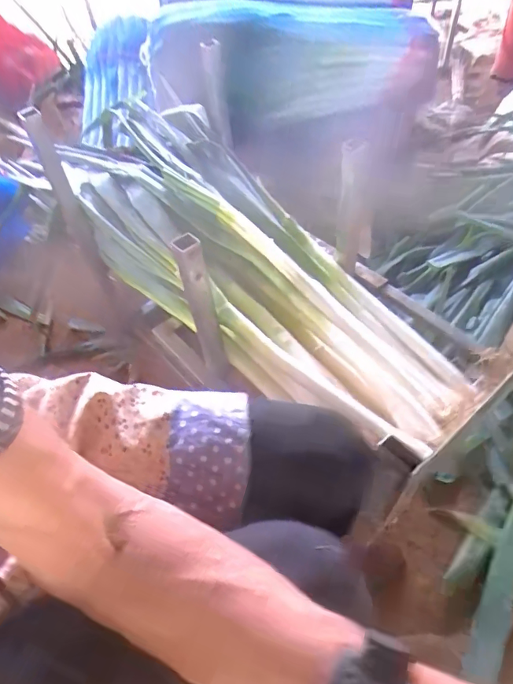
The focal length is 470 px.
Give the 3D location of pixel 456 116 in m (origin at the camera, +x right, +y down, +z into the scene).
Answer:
(0.597, -0.672, 1.403)

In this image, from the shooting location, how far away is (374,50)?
111.0cm

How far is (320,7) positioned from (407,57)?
269 millimetres

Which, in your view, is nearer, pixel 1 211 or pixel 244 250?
pixel 244 250

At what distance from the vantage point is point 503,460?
2.471 ft

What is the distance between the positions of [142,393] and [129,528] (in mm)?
136

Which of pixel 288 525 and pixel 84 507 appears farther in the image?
pixel 288 525

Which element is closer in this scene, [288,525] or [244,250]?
[288,525]

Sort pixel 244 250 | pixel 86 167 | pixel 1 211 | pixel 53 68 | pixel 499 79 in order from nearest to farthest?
pixel 244 250 < pixel 86 167 < pixel 1 211 < pixel 499 79 < pixel 53 68

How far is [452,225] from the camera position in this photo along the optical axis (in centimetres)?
94.0

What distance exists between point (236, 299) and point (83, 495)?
44.7 centimetres

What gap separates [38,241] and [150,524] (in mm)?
1154

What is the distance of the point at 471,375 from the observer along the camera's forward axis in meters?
0.65

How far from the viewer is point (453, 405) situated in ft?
1.96

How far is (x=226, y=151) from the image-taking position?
2.951 ft

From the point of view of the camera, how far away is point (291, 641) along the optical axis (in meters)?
0.23

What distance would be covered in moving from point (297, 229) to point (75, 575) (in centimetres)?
64.7

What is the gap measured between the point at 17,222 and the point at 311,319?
96.2 cm

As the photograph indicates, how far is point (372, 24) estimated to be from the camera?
111.2 cm

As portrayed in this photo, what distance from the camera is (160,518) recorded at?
0.28 meters

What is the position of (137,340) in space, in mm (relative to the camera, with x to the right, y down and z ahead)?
(-258, -3, 1017)

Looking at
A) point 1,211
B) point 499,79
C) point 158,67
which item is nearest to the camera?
point 158,67

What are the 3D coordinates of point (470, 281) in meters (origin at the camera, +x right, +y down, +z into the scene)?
(0.397, -0.113, 0.874)
